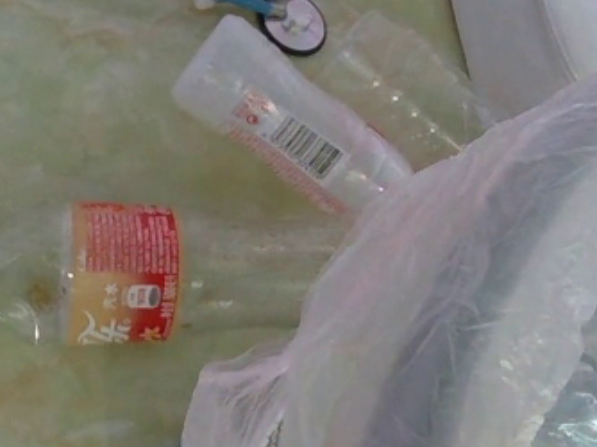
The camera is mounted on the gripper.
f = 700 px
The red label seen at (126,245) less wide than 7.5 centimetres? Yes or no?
yes

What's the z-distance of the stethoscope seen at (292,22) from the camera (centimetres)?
43.2 centimetres

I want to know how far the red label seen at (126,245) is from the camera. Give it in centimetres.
29.4 centimetres

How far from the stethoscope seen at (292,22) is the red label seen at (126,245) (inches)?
8.1 inches

